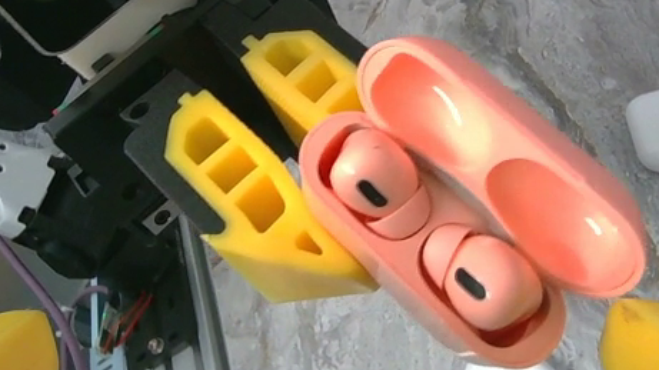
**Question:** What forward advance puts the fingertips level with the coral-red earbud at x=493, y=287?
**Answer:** About 0.7 cm

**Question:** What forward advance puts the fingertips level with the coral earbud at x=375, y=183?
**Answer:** About 2.0 cm

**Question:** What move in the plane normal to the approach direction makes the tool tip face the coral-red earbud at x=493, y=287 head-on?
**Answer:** Right: 2.9 cm, up: 0.3 cm

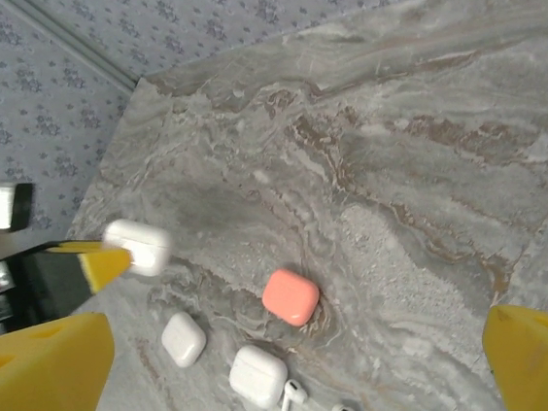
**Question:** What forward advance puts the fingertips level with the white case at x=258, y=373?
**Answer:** About 17.3 cm

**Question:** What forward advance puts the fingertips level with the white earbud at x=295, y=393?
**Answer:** About 15.4 cm

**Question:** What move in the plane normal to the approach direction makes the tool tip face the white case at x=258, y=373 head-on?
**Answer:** Left: 3.3 cm, down: 23.7 cm

